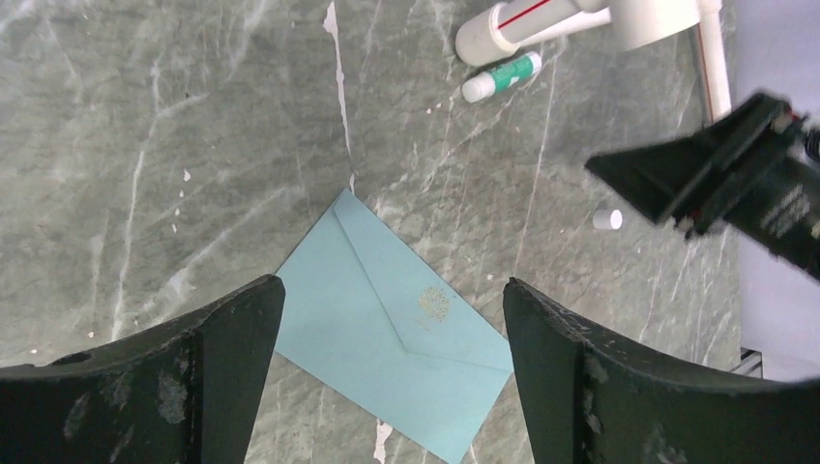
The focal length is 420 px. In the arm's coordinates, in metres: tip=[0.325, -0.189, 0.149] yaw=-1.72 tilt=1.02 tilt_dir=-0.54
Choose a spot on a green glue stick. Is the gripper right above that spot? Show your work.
Green glue stick: pixel (496, 79)
Going straight down, the gripper lands at: (285, 264)
Offset right in the image ≈ 0.154 m
Offset up in the image ≈ 0.144 m
Image right, in the arm's axes = (cos(yaw), sin(yaw)) = (cos(-1.72), sin(-1.72)) = (-0.149, -0.989)
Image up, in the arm's axes = (-sin(yaw), cos(yaw)) = (0.989, -0.149)
Move = offset right · image right + offset up · image up = 0.154 · (-0.149, -0.989) + 0.144 · (0.989, -0.149) = (0.119, -0.174) m
Goal = tip + move = (0.325, -0.189) + (0.119, -0.174) = (0.444, -0.363) m
Length of the move = √(0.119² + (-0.174)²) = 0.211 m
Lined up (within 0.02 m)? 0.211 ≥ 0.02, so no
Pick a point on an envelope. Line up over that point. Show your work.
Envelope: pixel (383, 333)
Going straight down, the gripper lands at: (285, 264)
Offset right in the image ≈ 0.072 m
Offset up in the image ≈ -0.051 m
Image right, in the arm's axes = (cos(yaw), sin(yaw)) = (cos(-1.72), sin(-1.72)) = (-0.149, -0.989)
Image up, in the arm's axes = (-sin(yaw), cos(yaw)) = (0.989, -0.149)
Move = offset right · image right + offset up · image up = 0.072 · (-0.149, -0.989) + (-0.051) · (0.989, -0.149) = (-0.061, -0.064) m
Goal = tip + move = (0.325, -0.189) + (-0.061, -0.064) = (0.264, -0.253) m
Length of the move = √((-0.061)² + (-0.064)²) = 0.088 m
Lined up to begin with (within 0.02 m)? 0.088 ≥ 0.02, so no
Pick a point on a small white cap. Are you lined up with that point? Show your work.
Small white cap: pixel (607, 217)
Going straight down, the gripper lands at: (285, 264)
Offset right in the image ≈ 0.311 m
Offset up in the image ≈ 0.042 m
Image right, in the arm's axes = (cos(yaw), sin(yaw)) = (cos(-1.72), sin(-1.72)) = (-0.149, -0.989)
Image up, in the arm's axes = (-sin(yaw), cos(yaw)) = (0.989, -0.149)
Move = offset right · image right + offset up · image up = 0.311 · (-0.149, -0.989) + 0.042 · (0.989, -0.149) = (-0.005, -0.314) m
Goal = tip + move = (0.325, -0.189) + (-0.005, -0.314) = (0.320, -0.503) m
Length of the move = √((-0.005)² + (-0.314)²) = 0.314 m
Lined up (within 0.02 m)? 0.314 ≥ 0.02, so no
